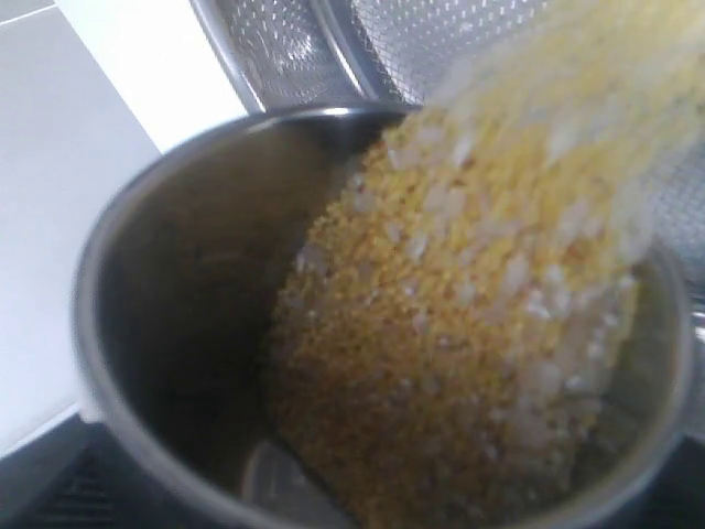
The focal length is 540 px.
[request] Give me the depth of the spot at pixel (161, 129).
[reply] ~43.6 cm
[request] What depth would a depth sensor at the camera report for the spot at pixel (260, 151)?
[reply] ~10.1 cm
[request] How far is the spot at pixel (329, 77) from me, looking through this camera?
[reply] ~17.6 cm
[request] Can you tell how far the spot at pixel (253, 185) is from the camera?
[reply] ~10.5 cm
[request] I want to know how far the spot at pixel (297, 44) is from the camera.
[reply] ~17.0 cm
